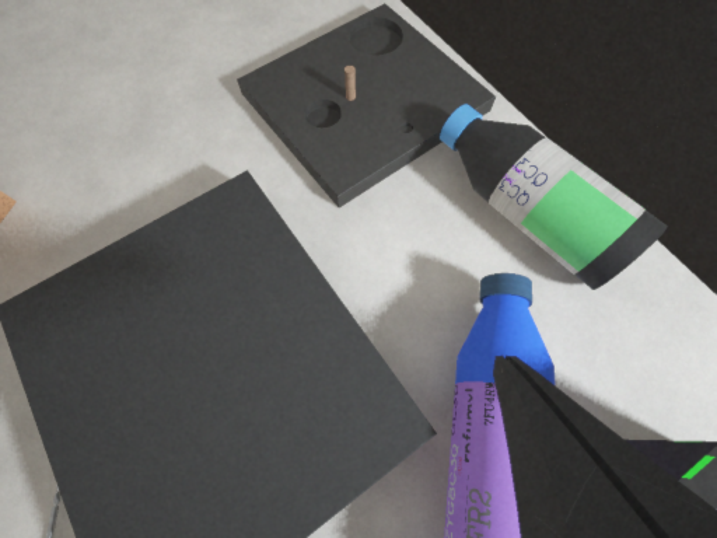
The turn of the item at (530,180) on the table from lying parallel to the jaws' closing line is 47°.
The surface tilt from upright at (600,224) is 61°.
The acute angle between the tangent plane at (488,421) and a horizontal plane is 33°.
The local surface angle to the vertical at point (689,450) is 0°.
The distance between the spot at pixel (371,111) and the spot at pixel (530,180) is 14 cm.
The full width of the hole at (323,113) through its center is 3 cm.
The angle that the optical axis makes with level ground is 67°.
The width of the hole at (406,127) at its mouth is 1 cm.
